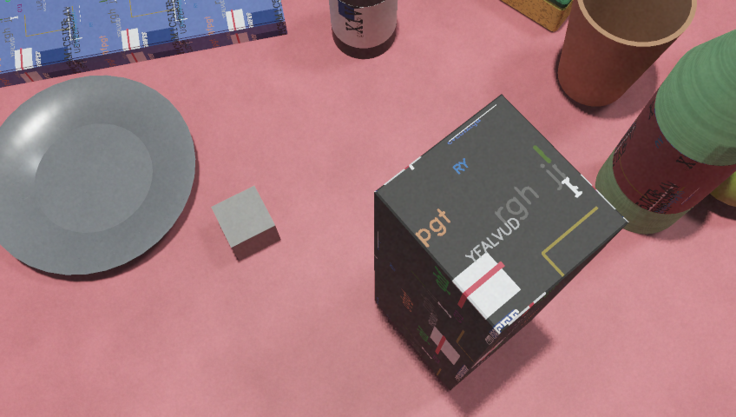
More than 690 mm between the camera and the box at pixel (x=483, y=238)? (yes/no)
No.
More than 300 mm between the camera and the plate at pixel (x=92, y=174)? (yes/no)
Yes.
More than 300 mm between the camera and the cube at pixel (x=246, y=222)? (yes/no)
Yes.
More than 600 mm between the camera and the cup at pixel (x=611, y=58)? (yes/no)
No.
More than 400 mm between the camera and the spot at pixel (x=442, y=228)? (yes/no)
No.
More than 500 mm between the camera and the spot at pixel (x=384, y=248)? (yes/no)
No.
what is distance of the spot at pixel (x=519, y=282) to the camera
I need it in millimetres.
284 mm.
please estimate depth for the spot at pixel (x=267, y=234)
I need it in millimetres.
475 mm.
